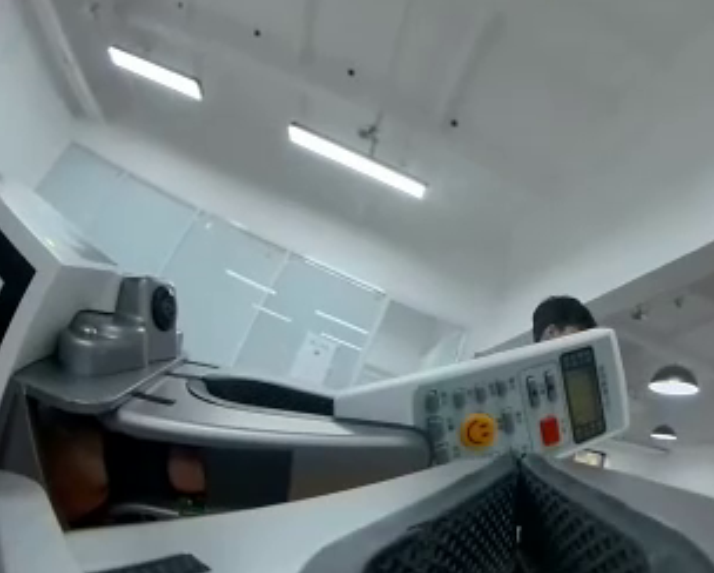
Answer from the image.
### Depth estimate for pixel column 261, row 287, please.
431.3 cm

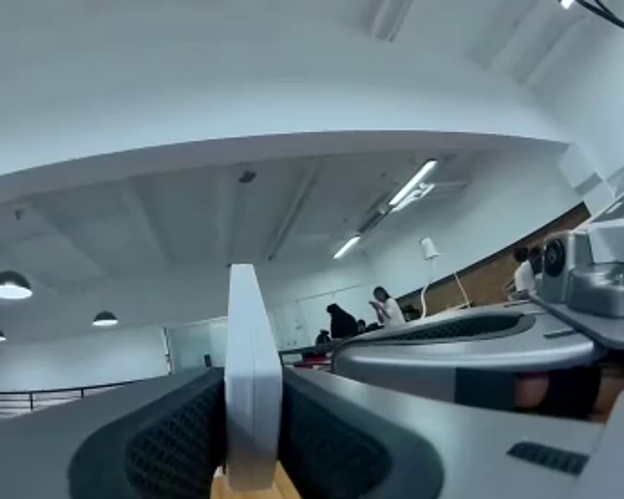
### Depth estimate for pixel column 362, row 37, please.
214.6 cm

